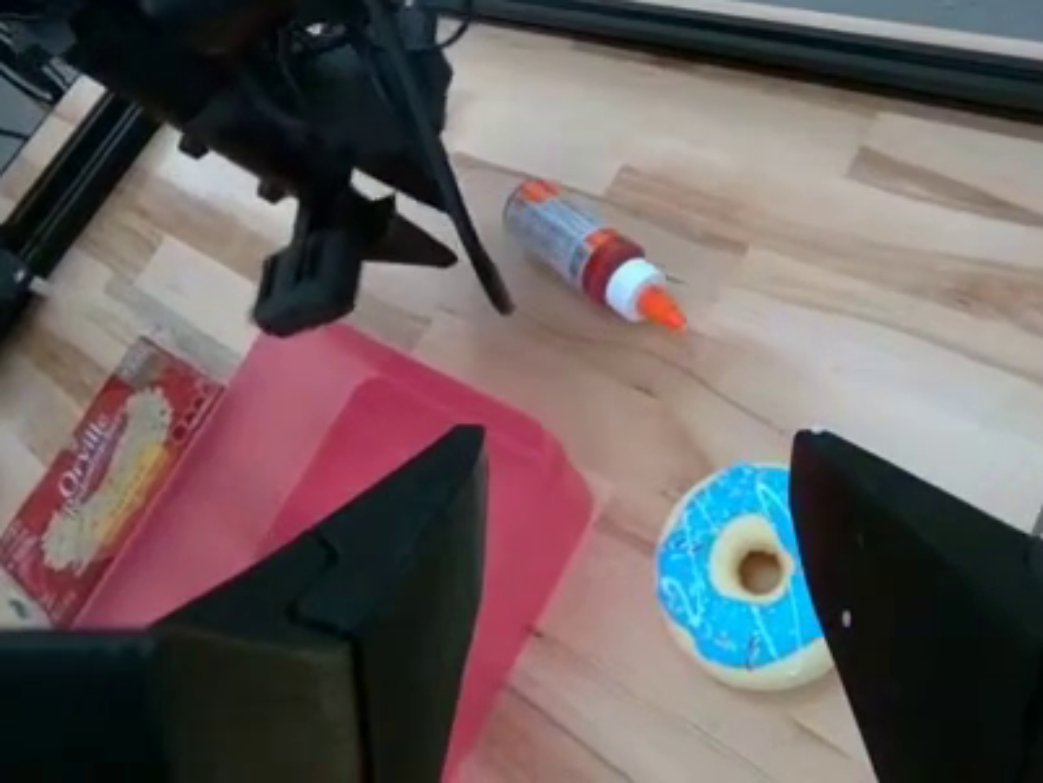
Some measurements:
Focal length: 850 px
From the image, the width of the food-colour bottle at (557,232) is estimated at 32mm.
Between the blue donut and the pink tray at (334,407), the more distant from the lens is the pink tray.
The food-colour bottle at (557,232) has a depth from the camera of 423mm.
